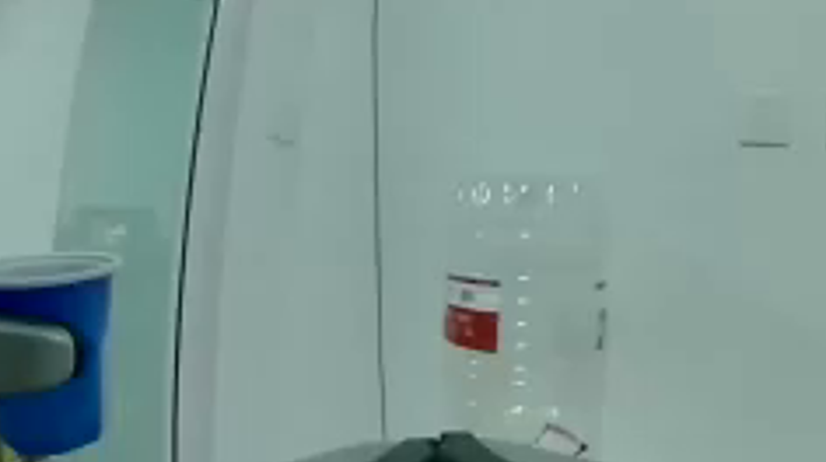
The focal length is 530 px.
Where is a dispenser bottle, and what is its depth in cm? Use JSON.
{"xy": [523, 306], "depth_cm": 70.8}
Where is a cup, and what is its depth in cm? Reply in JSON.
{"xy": [50, 418], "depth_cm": 17.8}
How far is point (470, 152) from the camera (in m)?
1.093
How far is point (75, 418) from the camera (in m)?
0.183
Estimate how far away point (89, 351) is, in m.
0.188
